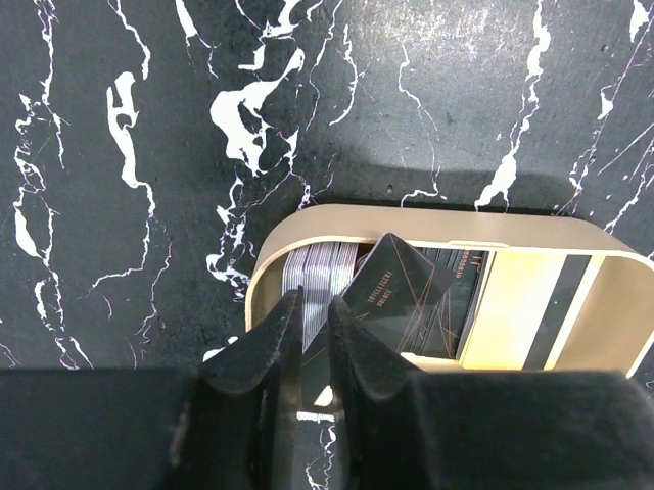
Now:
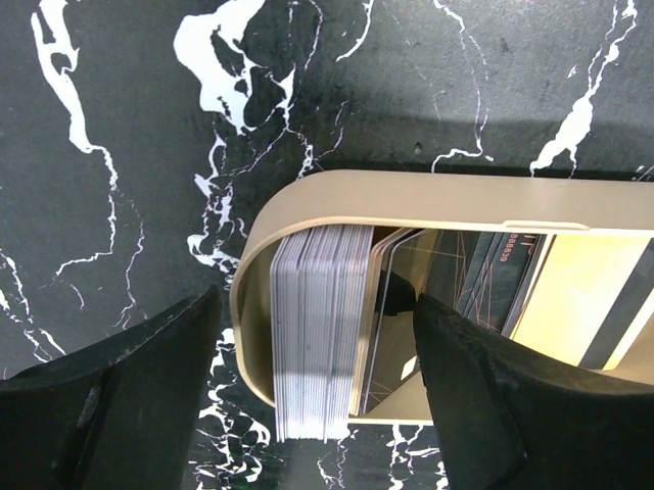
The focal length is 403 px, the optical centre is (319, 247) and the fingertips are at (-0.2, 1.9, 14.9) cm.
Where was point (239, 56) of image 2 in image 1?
[258, 120]
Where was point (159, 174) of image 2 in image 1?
[189, 205]
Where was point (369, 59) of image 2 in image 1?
[353, 124]
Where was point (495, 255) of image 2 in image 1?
[451, 272]
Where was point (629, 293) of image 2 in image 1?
[555, 302]
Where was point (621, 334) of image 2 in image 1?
[553, 337]
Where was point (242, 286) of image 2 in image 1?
[257, 289]
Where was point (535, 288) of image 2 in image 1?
[484, 298]
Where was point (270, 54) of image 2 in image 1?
[280, 119]
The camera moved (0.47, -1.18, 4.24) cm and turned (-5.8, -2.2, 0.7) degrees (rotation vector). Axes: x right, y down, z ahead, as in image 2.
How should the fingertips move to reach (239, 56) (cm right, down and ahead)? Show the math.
Match in image 1: (258, 120)
Lens distortion: small
With the camera's turn undone = (258, 120) rotated by (5.8, 2.2, -0.7) degrees = (270, 75)
Parallax in x = 270 − 239 = 31 px
Pixels from centre = 270 − 319 = -49 px
Depth = (focal length × move right − pixels from centre × move ahead) ÷ parallax = (403 × 0.47 − (-49) × 4.24) ÷ 31 = (189.41 − (-207.76)) ÷ 31 = 397.17 ÷ 31 = 12.8 cm
Right of the camera = (x − centre x) × depth ÷ focal length = (239 − 319) × 12.8 ÷ 403 = -2.5 cm
Down from the camera = (y − centre y) × depth ÷ focal length = (56 − 247) × 12.8 ÷ 403 = -6.1 cm
From the fingertips = (right, down, depth) − fingertips = (-2.5, -6.1, 12.8) − (-0.2, 1.9, 14.9) = (-2.3, -8.0, -2.1) cm
Is that point where the fingertips would close? no
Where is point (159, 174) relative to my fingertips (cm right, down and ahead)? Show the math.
Match in image 1: (189, 205)
Lens distortion: small
With the camera's turn undone = (189, 205) rotated by (5.8, 2.2, -0.7) degrees = (203, 165)
Parallax in x = 203 − 159 = 44 px
Pixels from centre = 203 − 319 = -116 px
Depth = (focal length × move right − pixels from centre × move ahead) ÷ parallax = (403 × 0.47 − (-116) × 4.24) ÷ 44 = (189.41 − (-491.84)) ÷ 44 = 681.25 ÷ 44 = 15.5 cm
Right of the camera = (x − centre x) × depth ÷ focal length = (159 − 319) × 15.5 ÷ 403 = -6.2 cm
Down from the camera = (y − centre y) × depth ÷ focal length = (174 − 247) × 15.5 ÷ 403 = -2.8 cm
From the fingertips = (right, down, depth) − fingertips = (-6.2, -2.8, 15.5) − (-0.2, 1.9, 14.9) = (-6.0, -4.7, 0.6) cm
Is that point where the fingertips would close? no
